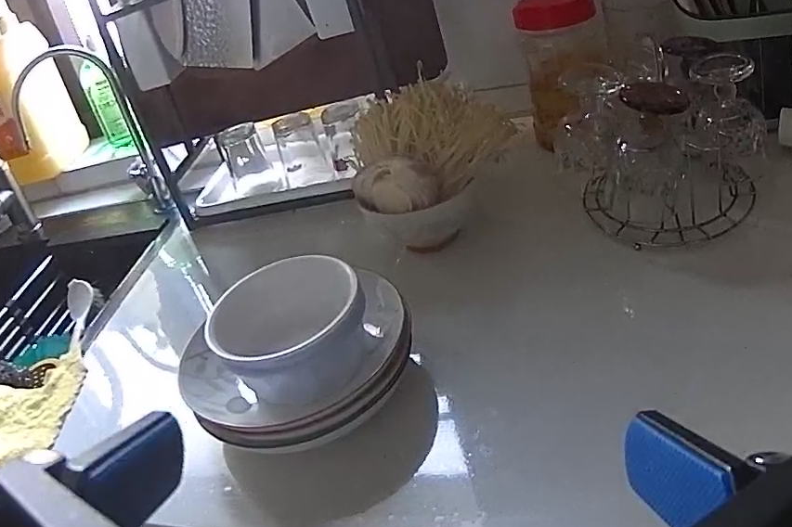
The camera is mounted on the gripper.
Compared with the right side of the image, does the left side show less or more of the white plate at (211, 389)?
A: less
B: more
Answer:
B: more
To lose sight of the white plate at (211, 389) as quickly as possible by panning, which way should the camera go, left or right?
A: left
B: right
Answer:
B: right
